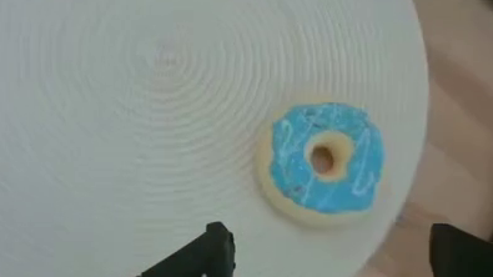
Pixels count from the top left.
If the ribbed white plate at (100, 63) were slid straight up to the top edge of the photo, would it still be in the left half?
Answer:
yes
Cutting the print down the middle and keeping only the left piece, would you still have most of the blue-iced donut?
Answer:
no
